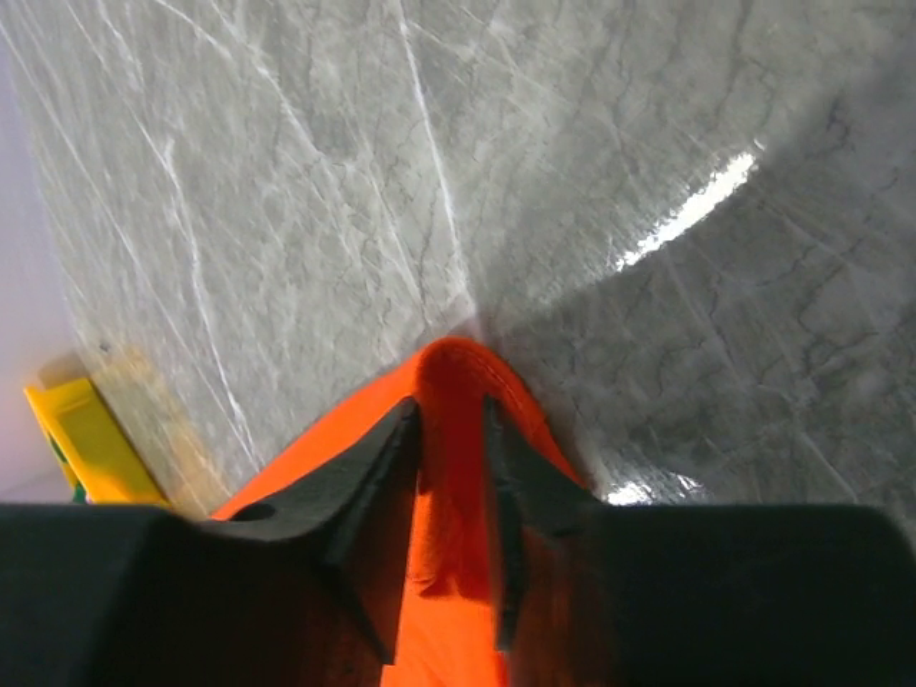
From the end effector fingertips to the orange cloth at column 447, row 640 it is 10.4 centimetres.
